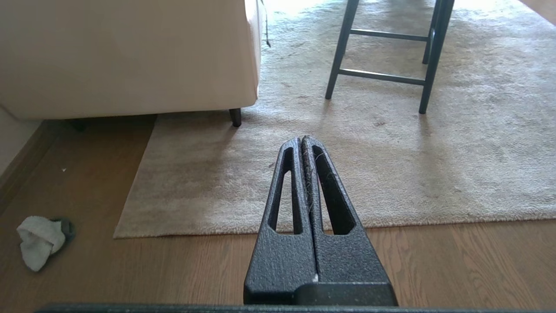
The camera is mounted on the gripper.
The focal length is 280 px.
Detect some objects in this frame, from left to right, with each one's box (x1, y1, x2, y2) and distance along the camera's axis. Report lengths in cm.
1. beige sofa: [0, 0, 262, 126]; 79.1 cm
2. white sock: [17, 216, 65, 272]; 77.4 cm
3. beige rug: [114, 0, 556, 238]; 95.8 cm
4. black metal stool: [325, 0, 454, 114]; 104.8 cm

